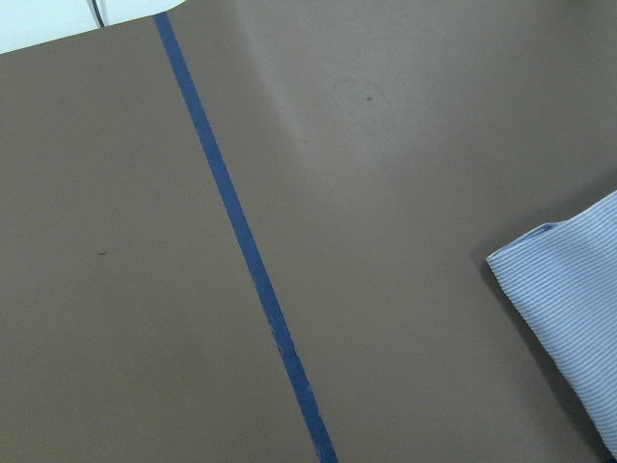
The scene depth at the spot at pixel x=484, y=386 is 28.3 cm.
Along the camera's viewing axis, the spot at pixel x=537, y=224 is 31.6 cm out.
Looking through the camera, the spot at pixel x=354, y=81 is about 33.1 cm away.
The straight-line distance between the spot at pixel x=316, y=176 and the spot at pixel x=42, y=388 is 21.2 cm.
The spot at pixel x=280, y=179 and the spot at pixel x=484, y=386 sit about 18.8 cm from each other.
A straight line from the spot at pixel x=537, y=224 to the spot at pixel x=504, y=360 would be 9.9 cm long.
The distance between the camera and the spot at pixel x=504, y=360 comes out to 28.8 cm.
